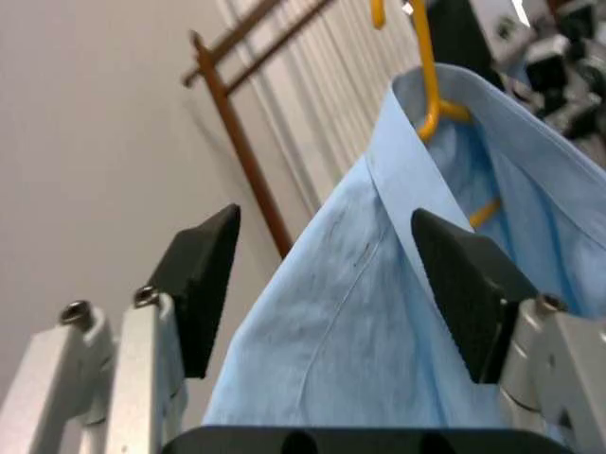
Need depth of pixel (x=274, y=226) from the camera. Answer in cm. 94.7
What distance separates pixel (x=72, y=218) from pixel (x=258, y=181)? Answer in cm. 51.8
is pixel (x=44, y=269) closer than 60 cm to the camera Yep
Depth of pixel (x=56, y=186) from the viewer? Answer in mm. 491
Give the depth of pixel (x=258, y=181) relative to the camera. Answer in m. 0.942
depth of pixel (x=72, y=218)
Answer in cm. 49.6
